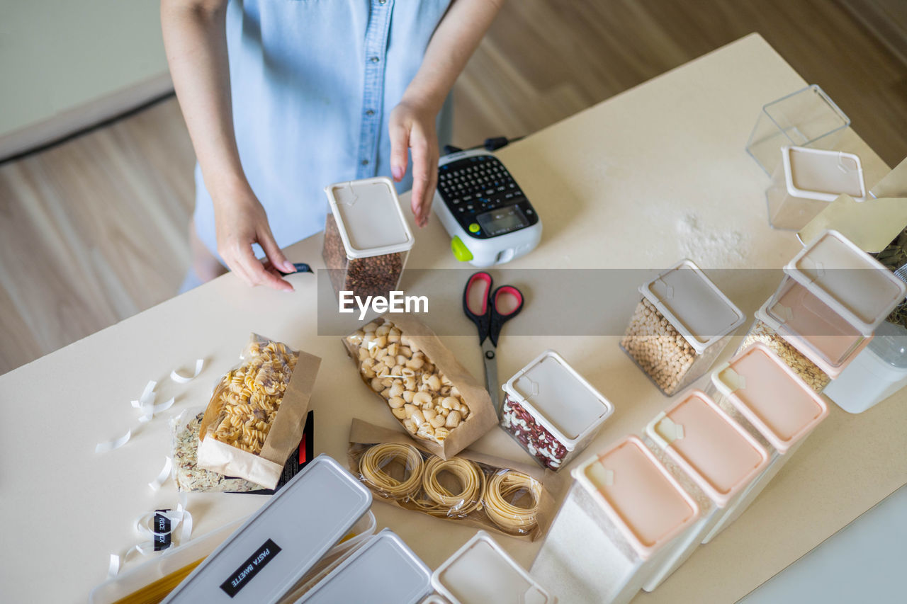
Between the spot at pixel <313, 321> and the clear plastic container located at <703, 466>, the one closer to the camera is the clear plastic container located at <703, 466>.
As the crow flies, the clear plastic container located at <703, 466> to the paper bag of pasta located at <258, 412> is 48.7 centimetres.
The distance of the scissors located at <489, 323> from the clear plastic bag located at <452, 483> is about 22.0 centimetres.
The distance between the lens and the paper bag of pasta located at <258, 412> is 112.2 centimetres.
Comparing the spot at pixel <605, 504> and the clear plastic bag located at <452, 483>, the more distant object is the clear plastic bag located at <452, 483>.
